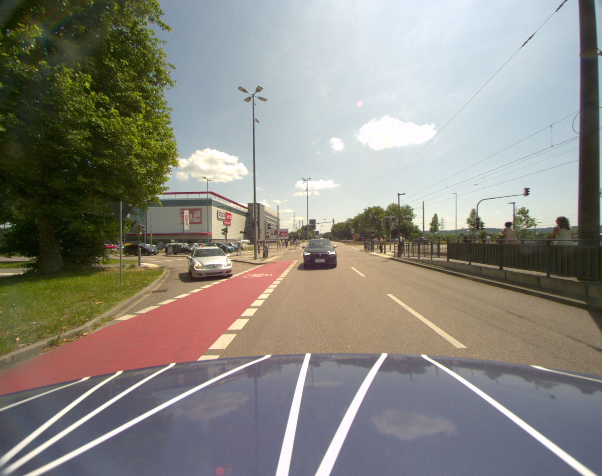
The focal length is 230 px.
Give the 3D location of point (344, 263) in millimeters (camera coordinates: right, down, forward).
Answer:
(2983, 1730, 15181)

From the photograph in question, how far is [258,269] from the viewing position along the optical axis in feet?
45.7

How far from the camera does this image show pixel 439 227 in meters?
61.8

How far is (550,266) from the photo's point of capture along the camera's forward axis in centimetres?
540

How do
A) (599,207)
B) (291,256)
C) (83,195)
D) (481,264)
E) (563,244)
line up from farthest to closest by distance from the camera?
(291,256) > (83,195) > (481,264) > (563,244) > (599,207)

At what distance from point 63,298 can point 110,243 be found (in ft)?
28.8

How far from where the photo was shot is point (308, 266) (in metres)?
12.9

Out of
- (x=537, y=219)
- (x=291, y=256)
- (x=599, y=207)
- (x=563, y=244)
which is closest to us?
(x=599, y=207)

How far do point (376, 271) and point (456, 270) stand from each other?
3348 millimetres

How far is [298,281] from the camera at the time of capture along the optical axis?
9290 millimetres

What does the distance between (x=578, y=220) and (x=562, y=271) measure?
1.23 metres

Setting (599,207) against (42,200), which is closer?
(599,207)

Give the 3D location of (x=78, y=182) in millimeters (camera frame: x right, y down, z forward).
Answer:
(-8835, -2198, 9351)

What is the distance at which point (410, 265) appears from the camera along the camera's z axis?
40.4ft

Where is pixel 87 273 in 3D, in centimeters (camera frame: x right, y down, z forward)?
(-1053, 178, 1152)

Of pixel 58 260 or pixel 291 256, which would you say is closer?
pixel 58 260

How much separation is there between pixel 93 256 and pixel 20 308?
26.3 ft

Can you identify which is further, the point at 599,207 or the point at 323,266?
the point at 323,266

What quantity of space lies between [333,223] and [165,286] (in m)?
46.3

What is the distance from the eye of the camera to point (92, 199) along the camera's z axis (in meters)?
10.5

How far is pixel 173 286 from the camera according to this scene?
921cm

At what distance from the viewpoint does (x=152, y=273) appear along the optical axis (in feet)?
39.8

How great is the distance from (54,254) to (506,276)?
1837 cm
